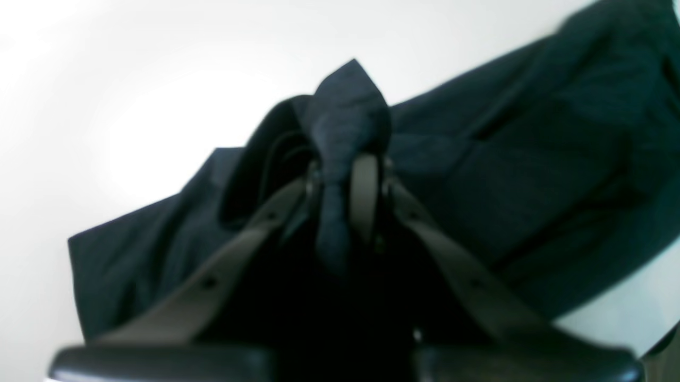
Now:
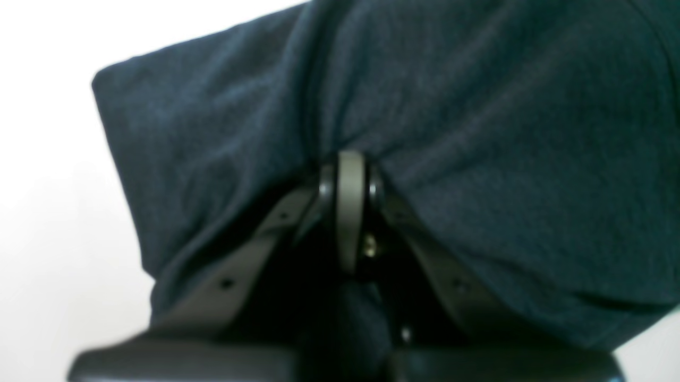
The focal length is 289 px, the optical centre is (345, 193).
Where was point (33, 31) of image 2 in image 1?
[19, 205]
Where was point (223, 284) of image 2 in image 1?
on the gripper
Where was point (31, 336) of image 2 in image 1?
out of view
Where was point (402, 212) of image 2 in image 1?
on the gripper
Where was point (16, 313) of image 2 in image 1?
out of view
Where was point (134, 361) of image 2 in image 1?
on the gripper
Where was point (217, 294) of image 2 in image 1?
on the gripper
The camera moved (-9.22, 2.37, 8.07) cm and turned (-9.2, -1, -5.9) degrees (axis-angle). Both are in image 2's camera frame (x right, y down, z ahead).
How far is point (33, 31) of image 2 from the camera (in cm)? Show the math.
In image 1: (19, 205)
Lens distortion: too large to triangulate
Depth ≈ 12.4 cm
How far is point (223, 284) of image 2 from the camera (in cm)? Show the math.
In image 1: it moves with the camera, so can't triangulate
Depth ≈ 6.2 cm
